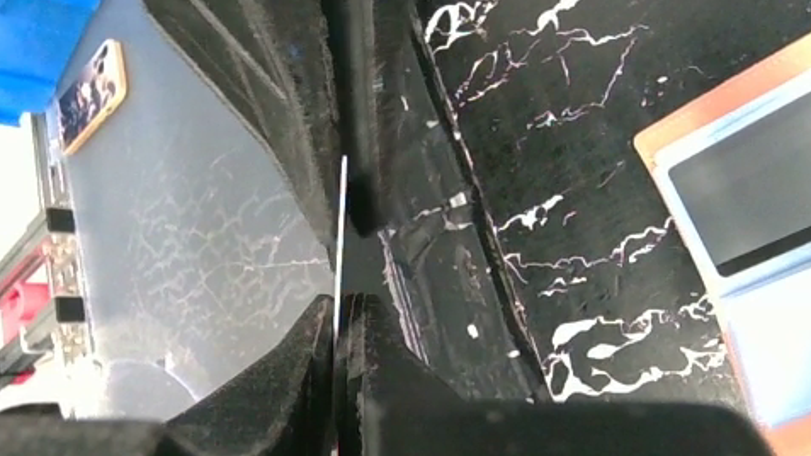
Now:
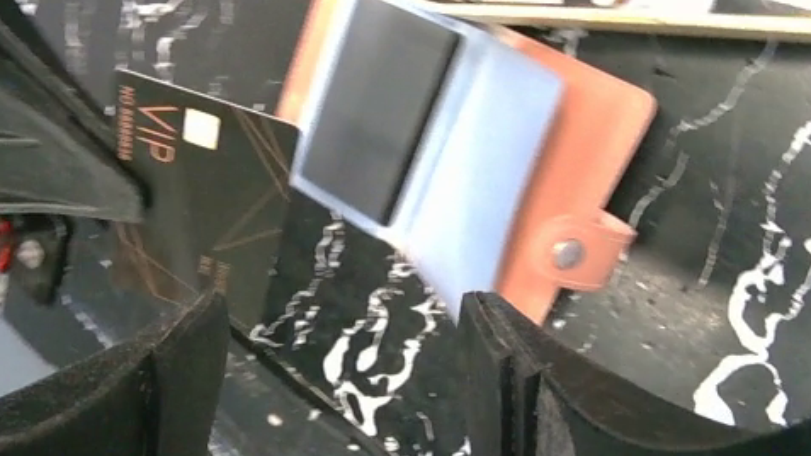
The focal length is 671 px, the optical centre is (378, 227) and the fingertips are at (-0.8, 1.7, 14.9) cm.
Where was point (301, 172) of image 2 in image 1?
[667, 170]
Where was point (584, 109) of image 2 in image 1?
out of view
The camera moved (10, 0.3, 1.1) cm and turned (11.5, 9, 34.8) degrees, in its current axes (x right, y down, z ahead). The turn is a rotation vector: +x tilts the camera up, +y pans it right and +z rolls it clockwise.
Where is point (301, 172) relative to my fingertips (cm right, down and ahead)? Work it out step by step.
In image 1: (667, 170)
Lens distortion: small
With the camera's turn undone = (667, 170) rotated by (-11.5, -9, -34.8) degrees = (511, 182)
Disparity in x = 511 - 301 = 210 px
Pixels from centre = 511 - 378 = 133 px
Depth = (focal length * move right - pixels from centre * move ahead) / disparity = (671 * 10 - 133 * 1.1) / 210 = (6710 - 146.3) / 210 = 6563.7 / 210 = 31.3 cm
Right of the camera = (x - centre x) * depth / focal length = (301 - 378) * 31.3 / 671 = -3.6 cm
Down from the camera = (y - centre y) * depth / focal length = (172 - 227) * 31.3 / 671 = -2.6 cm
From the fingertips = (right, down, depth) - fingertips = (-3.6, -2.6, 31.3) - (-0.8, 1.7, 14.9) = (-2.8, -4.3, 16.4) cm
If I closed now, would that point be between the fingertips? no
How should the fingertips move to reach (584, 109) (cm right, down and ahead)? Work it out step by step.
In image 1: out of view, so can't triangulate
Depth by eye ~ 21.0 cm
Right of the camera = (x - centre x) * depth / focal length = (584 - 378) * 21.0 / 671 = 6.4 cm
Down from the camera = (y - centre y) * depth / focal length = (109 - 227) * 21.0 / 671 = -3.7 cm
From the fingertips = (right, down, depth) - fingertips = (6.4, -3.7, 21.0) - (-0.8, 1.7, 14.9) = (7.2, -5.4, 6.1) cm
If I closed now, would that point be between the fingertips? no
